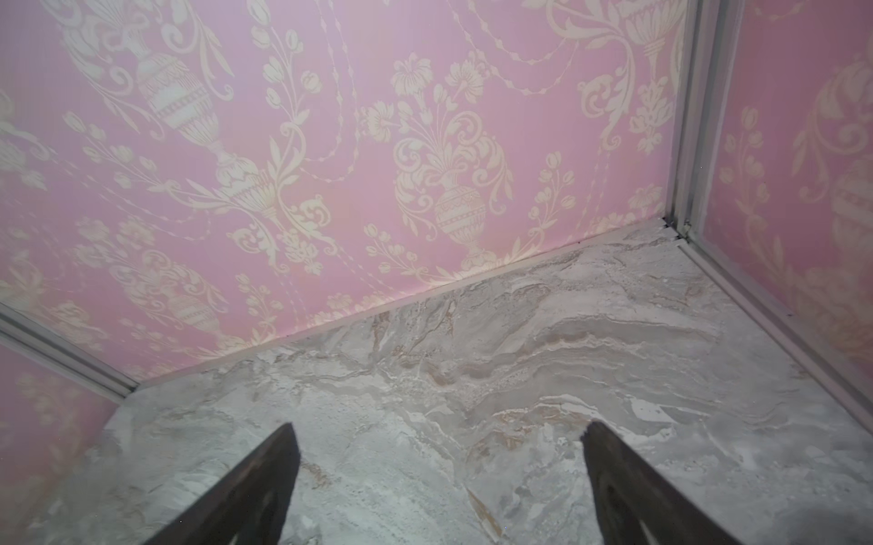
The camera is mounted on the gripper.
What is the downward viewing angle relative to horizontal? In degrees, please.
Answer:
37°.
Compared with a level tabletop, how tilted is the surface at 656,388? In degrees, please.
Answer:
0°.
